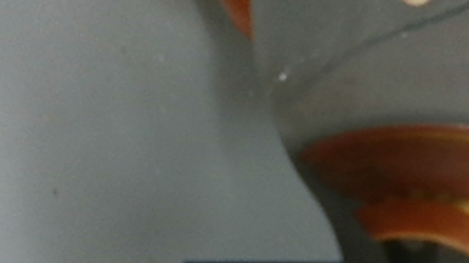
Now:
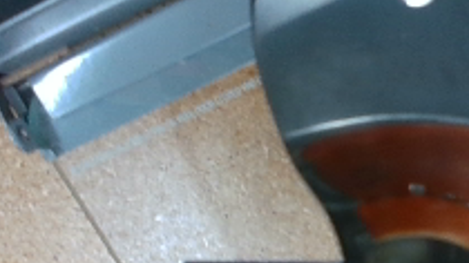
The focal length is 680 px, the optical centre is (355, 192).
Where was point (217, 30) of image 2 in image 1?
out of view
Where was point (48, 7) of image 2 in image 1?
out of view
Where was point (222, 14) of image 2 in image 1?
out of view
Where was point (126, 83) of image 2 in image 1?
out of view
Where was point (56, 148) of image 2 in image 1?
out of view
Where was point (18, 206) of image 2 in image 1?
out of view
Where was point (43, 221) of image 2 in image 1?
out of view
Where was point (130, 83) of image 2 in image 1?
out of view
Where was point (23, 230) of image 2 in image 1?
out of view
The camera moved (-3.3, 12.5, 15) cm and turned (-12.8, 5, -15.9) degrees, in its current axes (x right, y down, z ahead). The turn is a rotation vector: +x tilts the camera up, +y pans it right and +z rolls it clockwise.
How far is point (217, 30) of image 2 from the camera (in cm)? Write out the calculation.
In image 1: out of view, so can't triangulate
Depth by eye ≈ 18.4 cm
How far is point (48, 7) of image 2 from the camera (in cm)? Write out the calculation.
In image 1: out of view, so can't triangulate
Depth by eye ≈ 16.7 cm
